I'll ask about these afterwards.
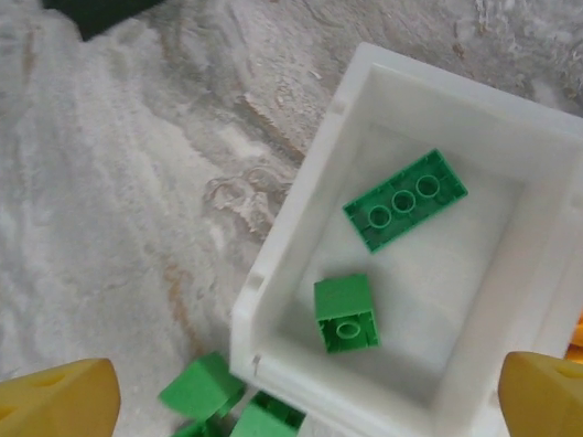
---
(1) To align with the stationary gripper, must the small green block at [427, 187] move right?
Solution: No.
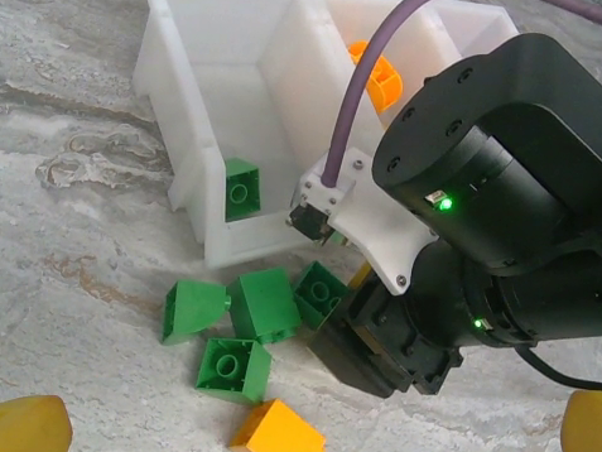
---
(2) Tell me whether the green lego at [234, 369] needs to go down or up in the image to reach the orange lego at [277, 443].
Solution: down
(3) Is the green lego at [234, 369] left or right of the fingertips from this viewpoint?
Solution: left
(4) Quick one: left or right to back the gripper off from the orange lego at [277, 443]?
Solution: right
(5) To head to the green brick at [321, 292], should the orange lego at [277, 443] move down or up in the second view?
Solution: up
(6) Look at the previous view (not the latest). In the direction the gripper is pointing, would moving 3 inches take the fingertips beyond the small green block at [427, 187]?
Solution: No.
